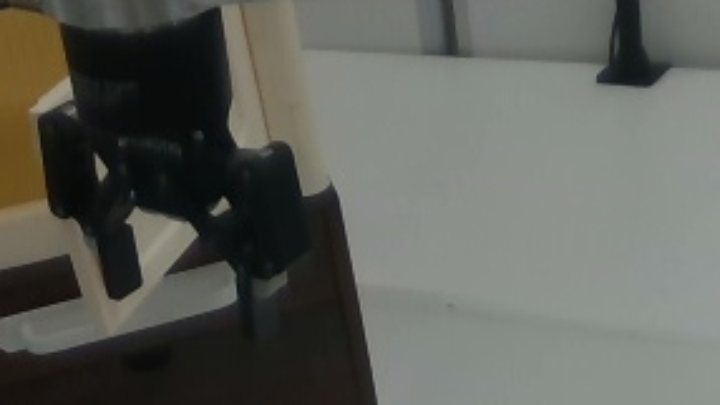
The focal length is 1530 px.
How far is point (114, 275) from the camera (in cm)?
81.8
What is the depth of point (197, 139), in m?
0.734
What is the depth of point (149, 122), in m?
0.714
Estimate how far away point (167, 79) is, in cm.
70.6
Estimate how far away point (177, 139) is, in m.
0.738
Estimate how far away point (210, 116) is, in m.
0.728
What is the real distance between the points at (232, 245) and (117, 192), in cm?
6.9
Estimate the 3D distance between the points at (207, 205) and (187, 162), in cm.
2.5
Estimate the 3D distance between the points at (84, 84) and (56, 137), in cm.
7.2
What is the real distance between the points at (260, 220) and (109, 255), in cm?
11.9
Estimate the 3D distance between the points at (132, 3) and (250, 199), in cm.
10.7
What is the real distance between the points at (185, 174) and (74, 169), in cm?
8.2
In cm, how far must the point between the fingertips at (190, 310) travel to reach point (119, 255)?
4.9
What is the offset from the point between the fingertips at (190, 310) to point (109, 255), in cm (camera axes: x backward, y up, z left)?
0.1, 2.9, 4.3
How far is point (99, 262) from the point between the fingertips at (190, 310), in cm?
5.8
